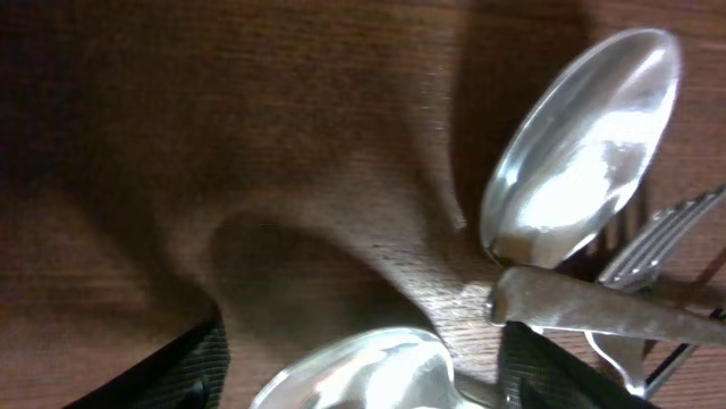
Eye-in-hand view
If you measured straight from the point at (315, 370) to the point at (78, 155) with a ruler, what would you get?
7.4 centimetres.
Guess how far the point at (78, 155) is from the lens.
7.8 centimetres.
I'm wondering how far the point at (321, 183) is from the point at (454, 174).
3.4 centimetres.
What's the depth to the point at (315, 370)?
9.4 centimetres.
